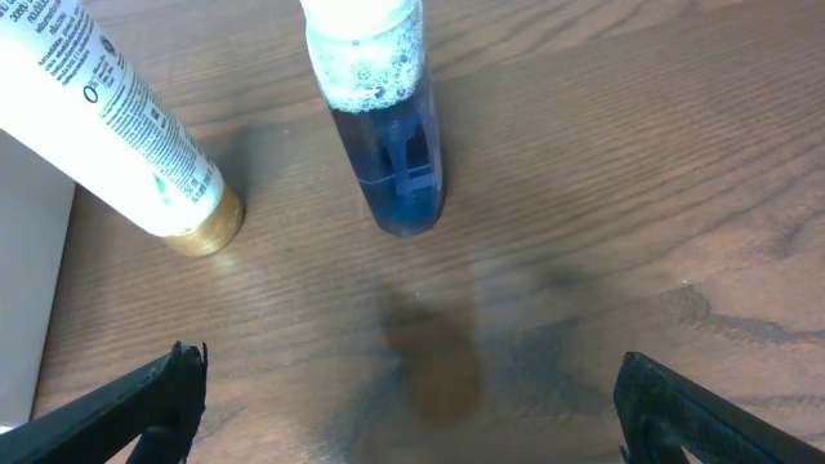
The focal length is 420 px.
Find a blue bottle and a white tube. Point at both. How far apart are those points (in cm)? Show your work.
Blue bottle: pixel (391, 142), depth ≈ 16.4 cm
White tube: pixel (106, 115), depth ≈ 16.1 cm
Difference in the image plane ≈ 11.2 cm
Depth difference = 16.4 - 16.1 = 0.3 cm
Distance = sqrt(difference in the image plane^2 + depth difference^2) = sqrt(11.2^2 + 0.3^2) = 11.2 cm
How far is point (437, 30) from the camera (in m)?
0.318
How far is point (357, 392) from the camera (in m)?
0.187
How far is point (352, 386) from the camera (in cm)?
18.8
